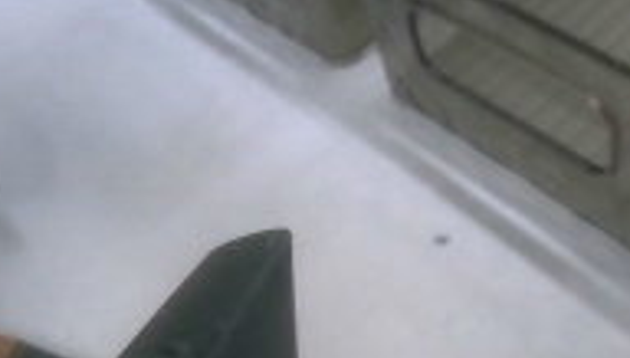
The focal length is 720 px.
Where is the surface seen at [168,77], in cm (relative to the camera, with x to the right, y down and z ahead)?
(-6.4, -4.6, 34.5)

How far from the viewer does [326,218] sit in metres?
0.263

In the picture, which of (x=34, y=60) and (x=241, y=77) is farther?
(x=34, y=60)

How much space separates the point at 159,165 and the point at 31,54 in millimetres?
124

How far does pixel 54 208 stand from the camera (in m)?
0.311

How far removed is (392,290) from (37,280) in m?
0.139

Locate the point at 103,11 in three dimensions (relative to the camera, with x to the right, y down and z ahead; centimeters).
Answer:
(-10.6, -8.5, 39.7)

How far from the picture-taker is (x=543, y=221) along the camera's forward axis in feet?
0.761

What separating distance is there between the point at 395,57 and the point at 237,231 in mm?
87

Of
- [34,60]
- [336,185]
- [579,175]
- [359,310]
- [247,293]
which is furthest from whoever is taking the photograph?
[34,60]

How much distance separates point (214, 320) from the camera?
0.076 metres

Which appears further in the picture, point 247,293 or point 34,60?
point 34,60

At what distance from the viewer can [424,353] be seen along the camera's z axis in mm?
216

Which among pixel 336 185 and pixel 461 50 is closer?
pixel 461 50

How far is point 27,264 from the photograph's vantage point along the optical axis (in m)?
0.295

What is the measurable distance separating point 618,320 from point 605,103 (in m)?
0.070

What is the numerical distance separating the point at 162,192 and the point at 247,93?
5.7 cm

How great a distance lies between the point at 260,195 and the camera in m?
0.280

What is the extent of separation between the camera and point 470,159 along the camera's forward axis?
0.259 meters

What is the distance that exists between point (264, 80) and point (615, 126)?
0.582ft

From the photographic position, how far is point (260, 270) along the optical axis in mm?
87

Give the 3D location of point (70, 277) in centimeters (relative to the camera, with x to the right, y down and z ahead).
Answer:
(-9.0, 3.8, 28.4)

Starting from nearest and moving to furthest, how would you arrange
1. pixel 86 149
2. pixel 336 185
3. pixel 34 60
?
pixel 336 185 < pixel 86 149 < pixel 34 60
